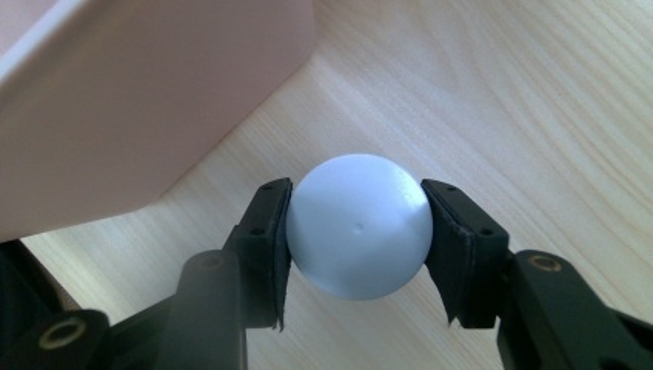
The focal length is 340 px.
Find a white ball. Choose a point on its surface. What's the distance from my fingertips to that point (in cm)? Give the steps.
Where the fingertips would meet: pixel (352, 204), depth: about 11.2 cm
White ball: pixel (359, 227), depth: about 8.0 cm
Forward = object depth - fingertip depth = 8.0 - 11.2 = -3.2 cm
Right of the fingertips: about -0.1 cm
Down from the fingertips: about 0.4 cm
Distance = sqrt(forward^2 + right^2 + down^2) = sqrt((-3.2)^2 + (-0.1)^2 + 0.4^2) = 3.2 cm
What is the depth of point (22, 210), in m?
0.10
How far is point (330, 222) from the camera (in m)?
0.08
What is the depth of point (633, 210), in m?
0.17
